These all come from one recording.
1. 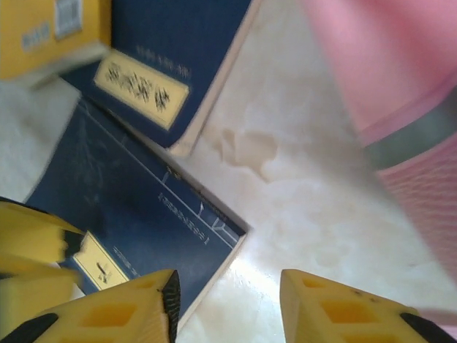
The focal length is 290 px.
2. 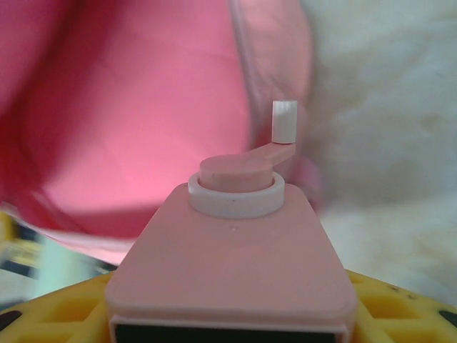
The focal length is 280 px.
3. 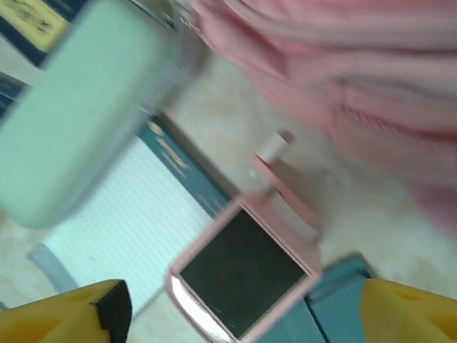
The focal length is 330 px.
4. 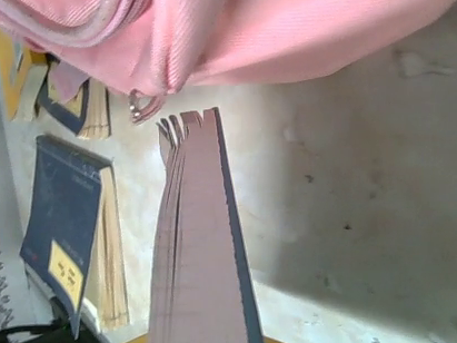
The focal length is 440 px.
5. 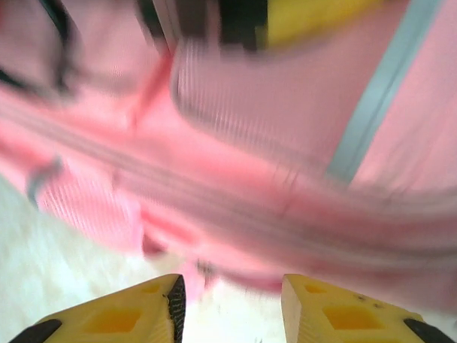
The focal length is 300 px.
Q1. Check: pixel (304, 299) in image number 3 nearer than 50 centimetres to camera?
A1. Yes.

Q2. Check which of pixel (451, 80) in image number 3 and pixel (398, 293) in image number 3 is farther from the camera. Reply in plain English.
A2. Seen from the camera, of pixel (451, 80) in image number 3 and pixel (398, 293) in image number 3 the further one is pixel (451, 80) in image number 3.

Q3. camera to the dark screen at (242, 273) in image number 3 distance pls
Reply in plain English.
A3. From where the picture was taken, the dark screen at (242, 273) in image number 3 is about 14.9 centimetres away.

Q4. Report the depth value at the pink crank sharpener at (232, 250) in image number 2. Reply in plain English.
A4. By my estimate, the pink crank sharpener at (232, 250) in image number 2 is 7.0 centimetres from the camera.

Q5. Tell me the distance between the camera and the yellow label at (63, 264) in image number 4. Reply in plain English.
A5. The yellow label at (63, 264) in image number 4 is at a depth of 36.9 centimetres.

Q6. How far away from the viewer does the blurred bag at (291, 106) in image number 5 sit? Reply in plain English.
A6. The depth of the blurred bag at (291, 106) in image number 5 is 12.4 centimetres.

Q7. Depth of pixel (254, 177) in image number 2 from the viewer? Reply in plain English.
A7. By my estimate, pixel (254, 177) in image number 2 is 8.8 centimetres from the camera.

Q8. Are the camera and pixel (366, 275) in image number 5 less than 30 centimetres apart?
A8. Yes.

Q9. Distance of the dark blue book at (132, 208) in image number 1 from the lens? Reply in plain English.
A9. The dark blue book at (132, 208) in image number 1 is at a depth of 21.6 centimetres.

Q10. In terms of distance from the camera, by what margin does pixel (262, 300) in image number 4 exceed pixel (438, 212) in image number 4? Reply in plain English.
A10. From the camera, pixel (262, 300) in image number 4 is more distant than pixel (438, 212) in image number 4 by 7.0 centimetres.

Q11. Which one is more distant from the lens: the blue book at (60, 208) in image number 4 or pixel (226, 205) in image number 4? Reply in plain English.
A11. Between the blue book at (60, 208) in image number 4 and pixel (226, 205) in image number 4, the greater distance from the camera belongs to the blue book at (60, 208) in image number 4.

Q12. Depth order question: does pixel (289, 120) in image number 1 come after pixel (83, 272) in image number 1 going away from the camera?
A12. No.

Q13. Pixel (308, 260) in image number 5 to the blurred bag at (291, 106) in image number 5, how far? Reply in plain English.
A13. The real-world distance between pixel (308, 260) in image number 5 and the blurred bag at (291, 106) in image number 5 is approximately 6.8 centimetres.

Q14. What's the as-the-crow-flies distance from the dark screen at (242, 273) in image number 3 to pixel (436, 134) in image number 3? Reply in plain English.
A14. The estimated distance from pixel (436, 134) in image number 3 to the dark screen at (242, 273) in image number 3 is 11.2 centimetres.

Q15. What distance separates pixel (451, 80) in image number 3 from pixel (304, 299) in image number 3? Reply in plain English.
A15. The direct distance between pixel (451, 80) in image number 3 and pixel (304, 299) in image number 3 works out to 14.7 centimetres.

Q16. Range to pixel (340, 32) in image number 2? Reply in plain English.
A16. The camera depth at pixel (340, 32) in image number 2 is 21.9 centimetres.

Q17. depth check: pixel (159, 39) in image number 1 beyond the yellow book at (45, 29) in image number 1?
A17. No.

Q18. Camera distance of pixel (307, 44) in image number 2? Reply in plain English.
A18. The z-distance from the camera to pixel (307, 44) in image number 2 is 22.3 centimetres.

